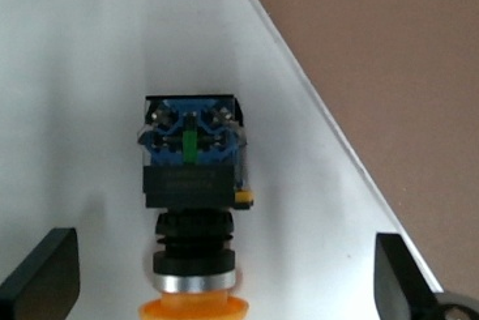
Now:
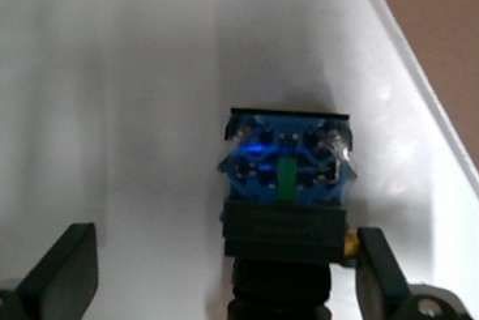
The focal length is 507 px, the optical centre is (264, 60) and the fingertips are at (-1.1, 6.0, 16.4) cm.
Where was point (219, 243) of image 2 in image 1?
[143, 198]
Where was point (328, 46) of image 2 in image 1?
[227, 49]
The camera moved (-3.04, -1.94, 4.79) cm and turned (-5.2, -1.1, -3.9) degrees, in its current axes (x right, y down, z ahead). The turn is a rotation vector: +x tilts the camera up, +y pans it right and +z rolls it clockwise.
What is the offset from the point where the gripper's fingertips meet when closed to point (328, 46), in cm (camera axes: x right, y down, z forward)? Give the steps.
In image 1: (227, 49)
Lens distortion: small
Corrected for the turn = (227, 49) rotated by (5.2, 1.1, 3.9) degrees = (239, 1)
Parallax in x = 239 - 328 = -89 px
Pixels from centre = 239 - 264 = -25 px
Depth = (focal length * move right - pixels from centre * move ahead) / parallax = (507 * (-3.04) - (-25) * 4.79) / (-89) = (-1541.28 - (-119.75)) / (-89) = -1421.53 / (-89) = 16.0 cm
Right of the camera = (x - centre x) * depth / focal length = (328 - 264) * 16.0 / 507 = 2.0 cm
Down from the camera = (y - centre y) * depth / focal length = (46 - 60) * 16.0 / 507 = -0.4 cm
From the fingertips = (right, down, depth) - fingertips = (2.0, -0.4, 16.0) - (-1.1, 6.0, 16.4) = (3.1, -6.4, -0.4) cm
Between the fingers? no
